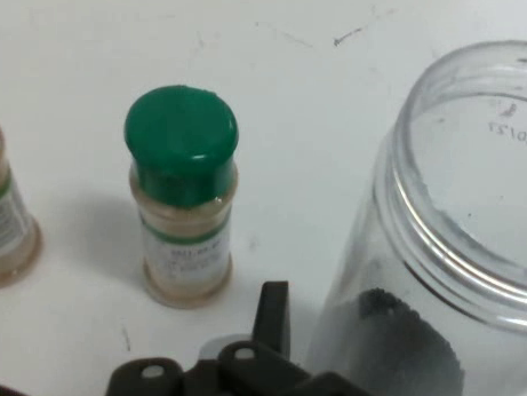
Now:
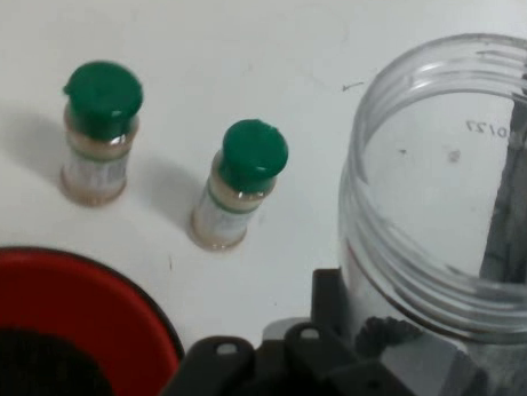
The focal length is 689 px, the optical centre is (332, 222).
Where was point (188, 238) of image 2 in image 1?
[149, 300]
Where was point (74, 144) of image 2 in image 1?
out of view
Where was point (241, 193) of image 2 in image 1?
[188, 209]
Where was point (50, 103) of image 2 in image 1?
out of view
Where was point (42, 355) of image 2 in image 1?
out of view
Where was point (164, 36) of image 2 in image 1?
[73, 33]
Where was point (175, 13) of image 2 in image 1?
[84, 1]
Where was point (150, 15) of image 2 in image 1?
[50, 12]
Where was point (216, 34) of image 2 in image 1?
[145, 15]
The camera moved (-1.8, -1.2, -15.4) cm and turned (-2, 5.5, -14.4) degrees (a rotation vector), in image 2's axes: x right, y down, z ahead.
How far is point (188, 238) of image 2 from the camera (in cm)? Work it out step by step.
Same point in image 1: (149, 300)
Lens distortion: small
Corrected for the turn = (149, 300) rotated by (2, -5.5, 14.4) degrees = (66, 220)
Shift in x = 66 - 188 = -122 px
Pixels from centre = 66 - 332 = -266 px
Depth = (focal length · move right - pixels from centre · move ahead) / shift = (689 · (-1.8) - (-266) · (-15.4)) / (-122) = (-1240.2 - 4096.4) / (-122) = -5336.6 / (-122) = 43.7 cm
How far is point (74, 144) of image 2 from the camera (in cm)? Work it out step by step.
Same point in image 1: out of view, so can't triangulate
Depth by eye ≈ 37.3 cm
